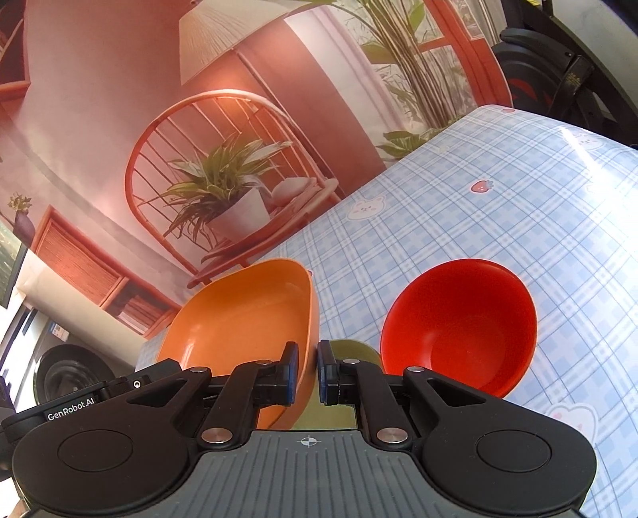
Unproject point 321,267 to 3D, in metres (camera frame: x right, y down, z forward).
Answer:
(0.023, -0.014, 0.424)

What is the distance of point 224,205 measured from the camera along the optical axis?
25.20 inches

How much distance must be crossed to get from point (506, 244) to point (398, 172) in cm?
25.0

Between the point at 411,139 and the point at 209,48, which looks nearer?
the point at 209,48

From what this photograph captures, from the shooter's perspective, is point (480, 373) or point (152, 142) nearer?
point (480, 373)

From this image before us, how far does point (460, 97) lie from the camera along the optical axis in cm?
53.1

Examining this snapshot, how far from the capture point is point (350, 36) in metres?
0.44

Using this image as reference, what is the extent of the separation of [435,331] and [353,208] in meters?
0.28

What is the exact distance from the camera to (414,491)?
0.129 feet

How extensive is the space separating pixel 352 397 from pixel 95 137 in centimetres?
68.8

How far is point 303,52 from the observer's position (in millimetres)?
454

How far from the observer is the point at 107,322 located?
48.90 inches

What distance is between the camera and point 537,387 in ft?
0.54

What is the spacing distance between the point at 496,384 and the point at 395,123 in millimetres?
592

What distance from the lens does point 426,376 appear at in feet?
0.27

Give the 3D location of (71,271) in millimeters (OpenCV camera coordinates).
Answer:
(-661, -17, 657)

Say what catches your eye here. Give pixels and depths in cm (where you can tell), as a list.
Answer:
- red bowl (459,326): 23.0 cm
- green plate (351,352)

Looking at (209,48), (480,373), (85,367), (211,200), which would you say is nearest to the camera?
(480,373)
